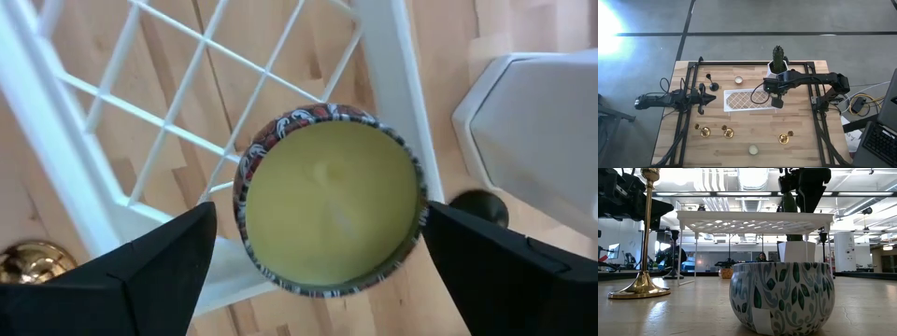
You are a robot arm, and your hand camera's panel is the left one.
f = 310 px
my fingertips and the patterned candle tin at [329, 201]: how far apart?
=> 9 millimeters
